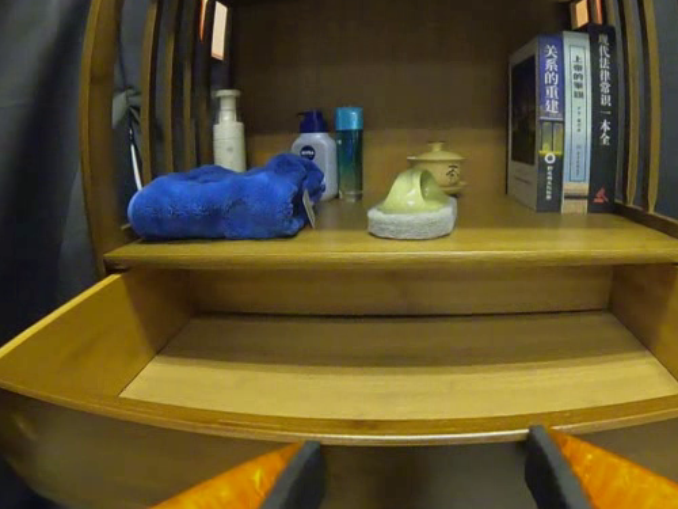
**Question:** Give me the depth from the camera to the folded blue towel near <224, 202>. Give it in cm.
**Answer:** approx. 37.9 centimeters

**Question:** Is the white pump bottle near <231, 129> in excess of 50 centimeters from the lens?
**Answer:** yes

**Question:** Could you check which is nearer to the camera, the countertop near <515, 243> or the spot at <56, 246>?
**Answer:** the countertop near <515, 243>

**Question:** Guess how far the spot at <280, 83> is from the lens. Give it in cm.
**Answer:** approx. 64.9 centimeters

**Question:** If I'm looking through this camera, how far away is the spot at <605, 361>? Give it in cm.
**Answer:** approx. 34.1 centimeters

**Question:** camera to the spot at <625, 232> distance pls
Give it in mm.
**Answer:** approx. 364 millimeters

